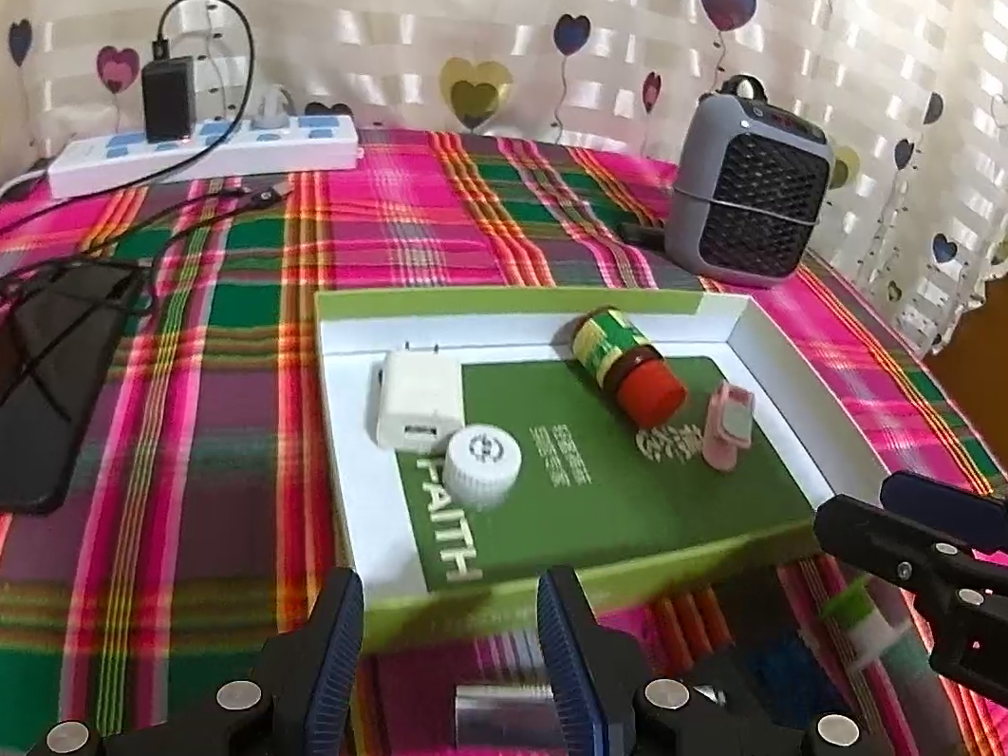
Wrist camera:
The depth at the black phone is 21.6 centimetres.
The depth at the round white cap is 20.7 centimetres.
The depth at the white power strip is 39.9 centimetres.
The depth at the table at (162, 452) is 21.4 centimetres.
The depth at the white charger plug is 22.0 centimetres.
